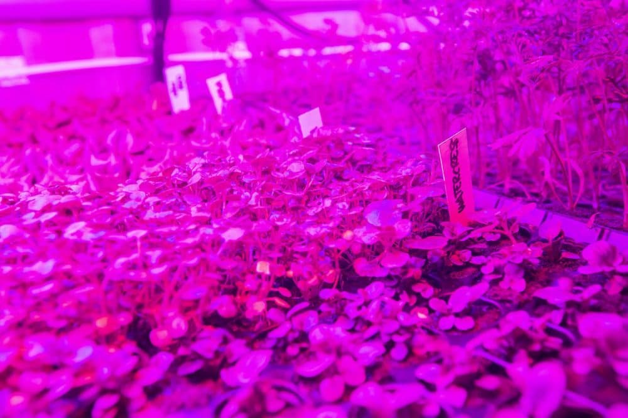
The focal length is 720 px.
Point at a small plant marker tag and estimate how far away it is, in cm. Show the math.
Location: (457, 177)
Edge pixels: (453, 135), (462, 223)
Size in pixels = sqrt((462 - 453)^2 + (223 - 135)^2) = 88 px
Actual size ≈ 6.8 cm
Depth = focal length * actual size / size in pixels = 720 * 6.8 / 88 = 55.6 cm
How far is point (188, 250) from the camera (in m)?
0.507
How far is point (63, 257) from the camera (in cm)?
50.3
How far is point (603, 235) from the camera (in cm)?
56.8
